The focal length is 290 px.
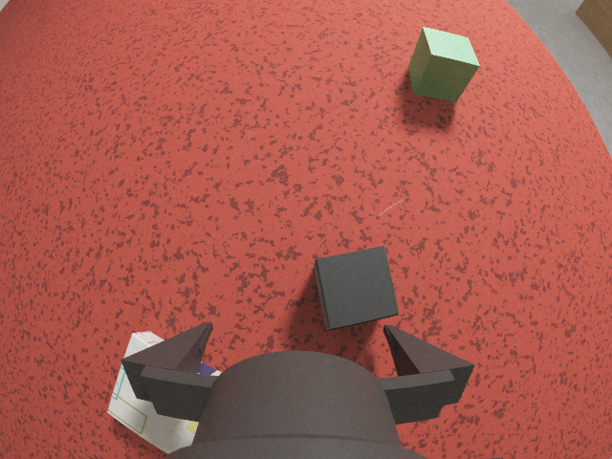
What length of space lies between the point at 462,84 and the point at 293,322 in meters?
0.193

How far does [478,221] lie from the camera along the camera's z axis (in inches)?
6.47

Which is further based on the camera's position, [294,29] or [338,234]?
[294,29]

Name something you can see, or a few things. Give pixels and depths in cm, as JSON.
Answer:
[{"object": "cube", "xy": [355, 288], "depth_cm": 12.4}, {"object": "block", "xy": [442, 65], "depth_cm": 15.5}]

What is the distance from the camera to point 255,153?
17.6 centimetres

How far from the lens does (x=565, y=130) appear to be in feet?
0.611

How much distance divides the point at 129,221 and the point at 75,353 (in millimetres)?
102

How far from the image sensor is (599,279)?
15.1cm

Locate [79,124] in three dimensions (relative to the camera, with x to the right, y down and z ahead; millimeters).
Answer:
(-196, -91, 189)

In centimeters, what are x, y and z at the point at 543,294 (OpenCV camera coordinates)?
(16.4, 4.4, 15.1)

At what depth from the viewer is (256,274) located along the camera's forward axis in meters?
0.157

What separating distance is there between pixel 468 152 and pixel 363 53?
0.112 metres

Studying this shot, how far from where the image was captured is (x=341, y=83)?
0.626 feet

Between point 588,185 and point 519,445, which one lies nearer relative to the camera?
point 519,445

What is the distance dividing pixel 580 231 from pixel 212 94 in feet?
1.011

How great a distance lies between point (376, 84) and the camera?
7.51 inches

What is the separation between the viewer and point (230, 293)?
15.5 cm
